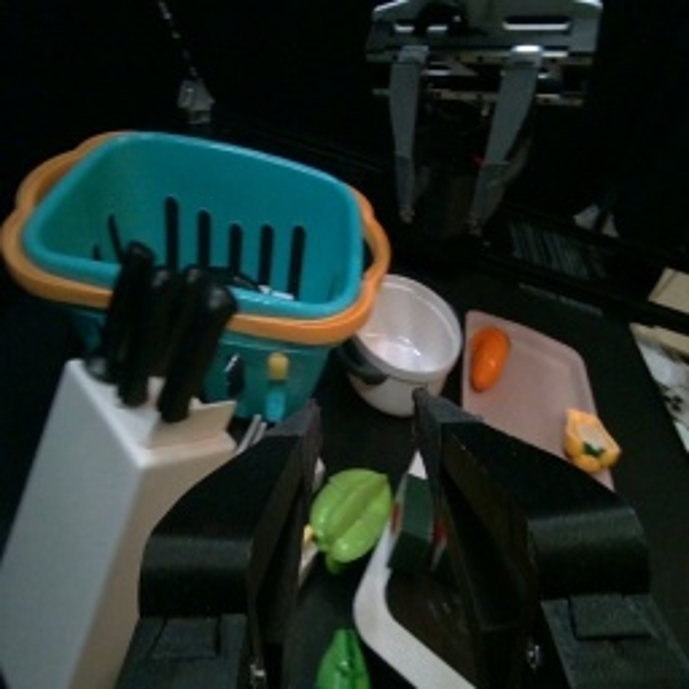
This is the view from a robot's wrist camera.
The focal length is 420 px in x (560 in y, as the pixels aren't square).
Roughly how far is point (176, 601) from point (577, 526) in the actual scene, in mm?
Around 68 mm.
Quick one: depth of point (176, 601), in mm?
Around 69 mm.
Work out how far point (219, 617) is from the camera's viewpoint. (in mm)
Around 70 mm.
